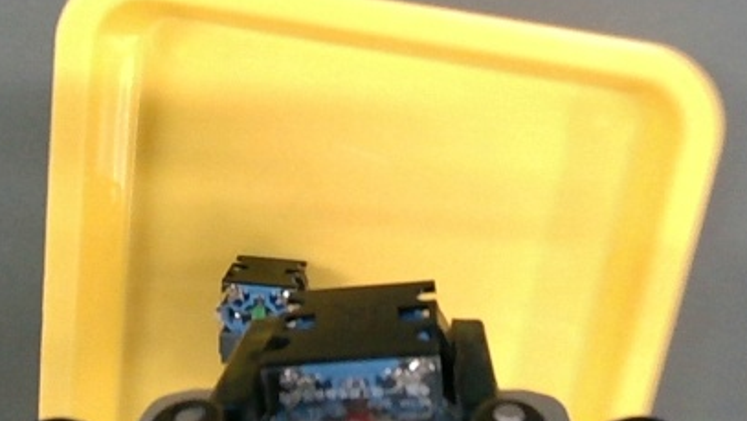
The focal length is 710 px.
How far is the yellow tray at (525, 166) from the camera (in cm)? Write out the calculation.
Real span ≈ 26.9 cm
Edges: (48, 198), (697, 225)
Apparent span = √((697 − 48)² + (225 − 198)²) = 650 px
Distance from the camera = focal length × real span ÷ apparent span = 710 × 26.9 ÷ 650 = 29.4 cm
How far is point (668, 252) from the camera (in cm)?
29.6
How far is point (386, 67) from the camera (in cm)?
30.7
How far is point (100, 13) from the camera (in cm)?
27.5
